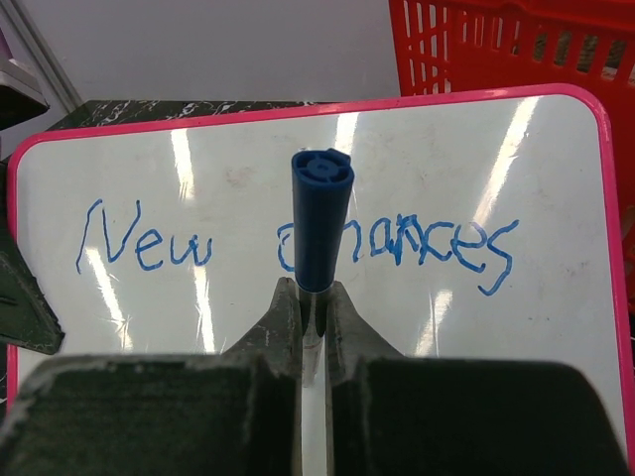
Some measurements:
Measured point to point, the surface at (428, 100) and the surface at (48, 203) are 23.7cm apart.
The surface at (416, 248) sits 21.9cm from the camera.
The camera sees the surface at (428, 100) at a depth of 21.5cm.
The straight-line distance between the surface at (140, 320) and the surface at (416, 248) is 16.6cm.
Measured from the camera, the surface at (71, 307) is 23.4cm away.
